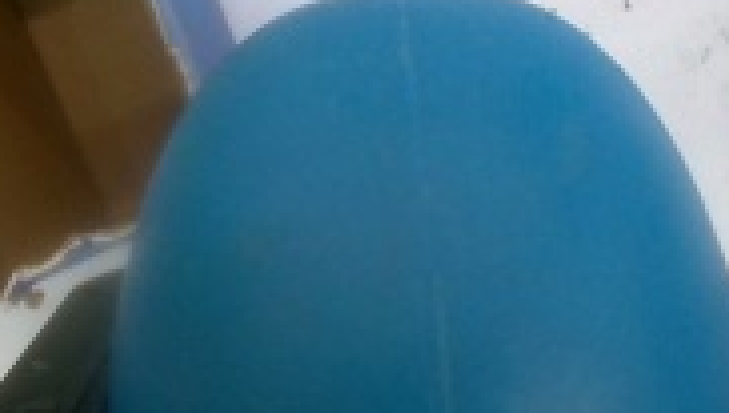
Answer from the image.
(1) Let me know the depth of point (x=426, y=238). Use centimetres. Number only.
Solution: 7.4
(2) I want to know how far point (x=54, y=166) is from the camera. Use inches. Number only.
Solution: 15.7
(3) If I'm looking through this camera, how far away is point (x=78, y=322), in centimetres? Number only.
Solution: 9.0
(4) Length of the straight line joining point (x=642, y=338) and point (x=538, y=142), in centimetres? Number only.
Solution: 2.0
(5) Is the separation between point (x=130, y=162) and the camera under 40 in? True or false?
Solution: True
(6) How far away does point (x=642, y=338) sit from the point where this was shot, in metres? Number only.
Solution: 0.074
